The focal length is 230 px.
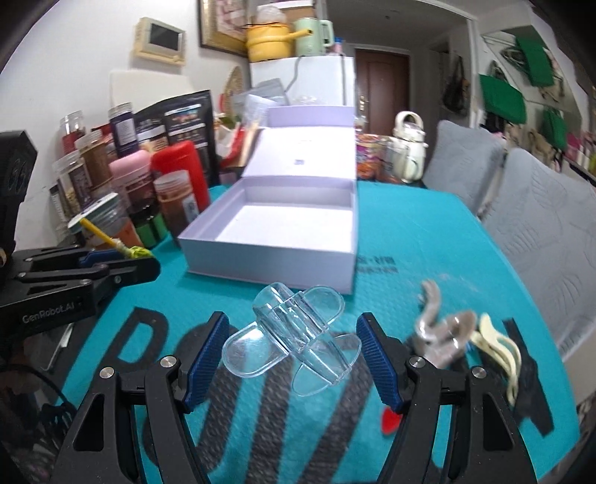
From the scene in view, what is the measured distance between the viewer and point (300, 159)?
17.09 inches

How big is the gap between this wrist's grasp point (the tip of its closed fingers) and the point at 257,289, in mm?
147

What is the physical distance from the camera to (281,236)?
35.2cm

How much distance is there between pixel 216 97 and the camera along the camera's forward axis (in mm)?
768

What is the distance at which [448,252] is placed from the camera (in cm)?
29.6

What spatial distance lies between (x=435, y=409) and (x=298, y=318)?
68 mm

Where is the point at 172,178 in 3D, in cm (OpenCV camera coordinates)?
(-18.0, -11.2, 29.6)

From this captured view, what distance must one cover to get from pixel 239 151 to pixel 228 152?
29 mm

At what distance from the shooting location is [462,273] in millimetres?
260

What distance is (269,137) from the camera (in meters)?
0.51

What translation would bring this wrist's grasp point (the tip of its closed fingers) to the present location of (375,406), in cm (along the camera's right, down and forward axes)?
(6.7, 9.0, 2.1)

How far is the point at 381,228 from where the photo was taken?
0.36m

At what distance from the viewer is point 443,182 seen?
715mm

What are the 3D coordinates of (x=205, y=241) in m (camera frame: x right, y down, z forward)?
(-0.104, -0.015, 0.259)

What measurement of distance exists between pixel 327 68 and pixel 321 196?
862mm

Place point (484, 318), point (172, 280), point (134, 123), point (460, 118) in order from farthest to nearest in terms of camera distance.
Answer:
point (460, 118) → point (134, 123) → point (172, 280) → point (484, 318)

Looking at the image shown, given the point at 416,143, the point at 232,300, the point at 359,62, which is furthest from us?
the point at 359,62

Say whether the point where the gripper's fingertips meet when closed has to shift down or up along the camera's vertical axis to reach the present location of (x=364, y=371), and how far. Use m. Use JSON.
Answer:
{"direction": "down", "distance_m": 0.068}

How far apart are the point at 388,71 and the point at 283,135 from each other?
3731mm

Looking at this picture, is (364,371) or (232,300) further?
(232,300)

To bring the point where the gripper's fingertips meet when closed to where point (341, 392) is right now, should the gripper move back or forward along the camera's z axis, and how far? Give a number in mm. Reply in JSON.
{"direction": "forward", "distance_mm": 36}

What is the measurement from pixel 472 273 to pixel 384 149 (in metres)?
0.39

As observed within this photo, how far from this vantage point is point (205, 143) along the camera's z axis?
1.527ft

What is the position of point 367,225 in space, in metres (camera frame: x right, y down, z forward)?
(0.124, -0.048, 0.368)

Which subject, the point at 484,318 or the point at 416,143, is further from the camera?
the point at 416,143

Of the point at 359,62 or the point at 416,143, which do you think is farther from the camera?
the point at 359,62

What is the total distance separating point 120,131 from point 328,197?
0.45 meters
